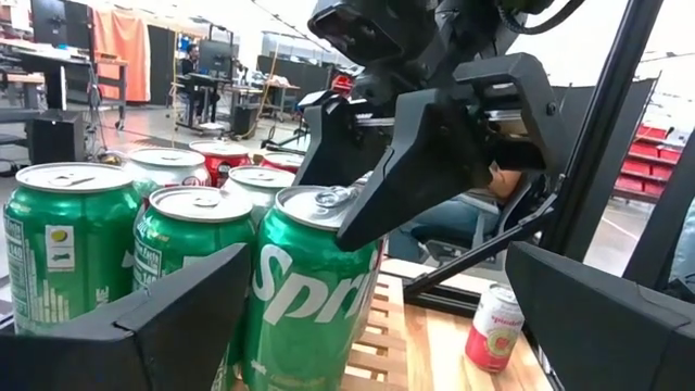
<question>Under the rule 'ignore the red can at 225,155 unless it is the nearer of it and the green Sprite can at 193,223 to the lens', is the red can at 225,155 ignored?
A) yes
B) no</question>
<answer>A) yes</answer>
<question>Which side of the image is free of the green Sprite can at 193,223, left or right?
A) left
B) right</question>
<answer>B) right</answer>
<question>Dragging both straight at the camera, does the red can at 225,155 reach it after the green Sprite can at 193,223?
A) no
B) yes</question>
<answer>B) yes</answer>
